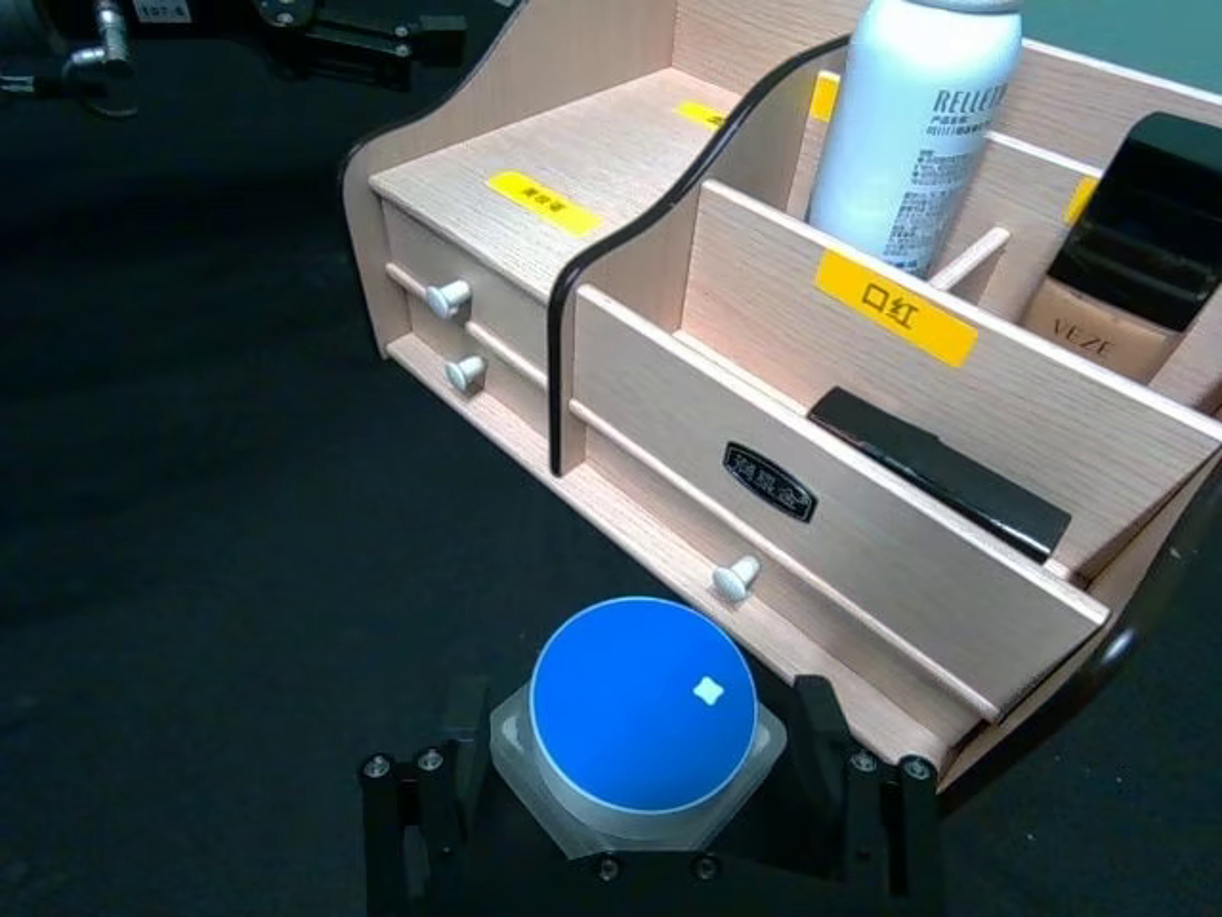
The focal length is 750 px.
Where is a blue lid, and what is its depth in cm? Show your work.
Position in the image: (642, 688)
Edge pixels: (531, 705), (755, 705)
Size in pixels = 755 - 531 = 224 px
True size ≈ 5.2 cm
Distance = focal length · true size / size in pixels = 750 · 5.2 / 224 = 17.4 cm
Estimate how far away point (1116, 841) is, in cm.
21.0
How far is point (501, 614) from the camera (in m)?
0.251
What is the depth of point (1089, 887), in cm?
20.2
